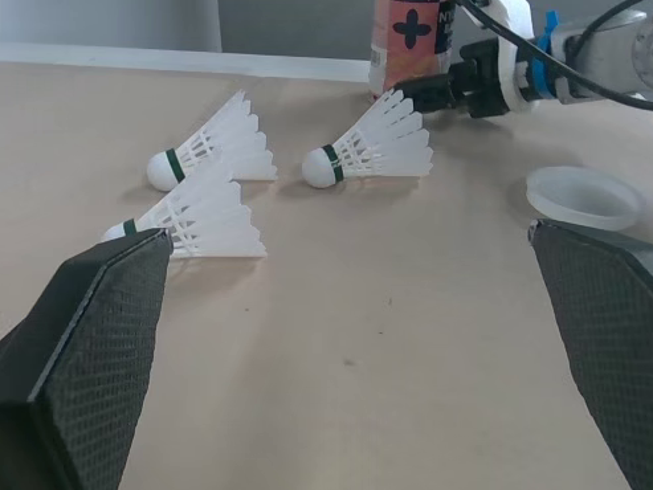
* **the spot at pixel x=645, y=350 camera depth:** 6.9 cm
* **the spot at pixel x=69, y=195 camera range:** 34.7 cm
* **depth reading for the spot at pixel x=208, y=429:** 19.5 cm
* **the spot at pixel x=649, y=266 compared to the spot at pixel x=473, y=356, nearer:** the spot at pixel x=649, y=266
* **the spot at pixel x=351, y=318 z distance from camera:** 24.9 cm
